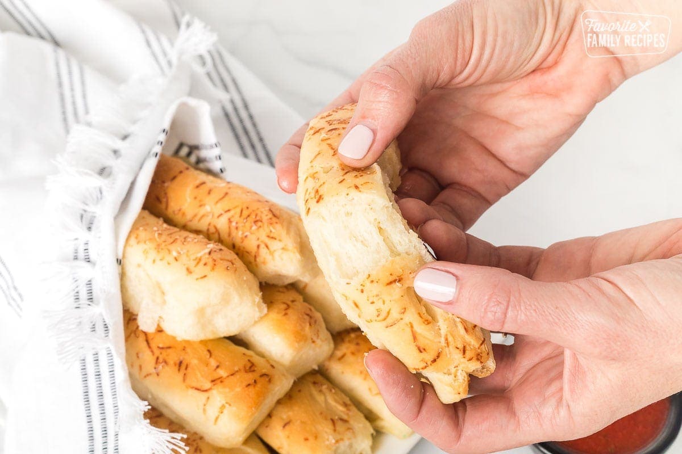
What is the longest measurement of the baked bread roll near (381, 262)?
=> approximately 4 in
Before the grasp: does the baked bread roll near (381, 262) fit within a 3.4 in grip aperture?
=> yes
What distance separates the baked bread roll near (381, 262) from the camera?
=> approximately 13 in
